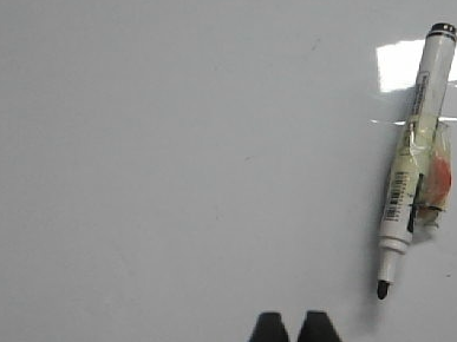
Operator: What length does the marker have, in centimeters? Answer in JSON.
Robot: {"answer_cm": 13.9}
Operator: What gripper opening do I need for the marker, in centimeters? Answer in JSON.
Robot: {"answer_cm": 1.6}
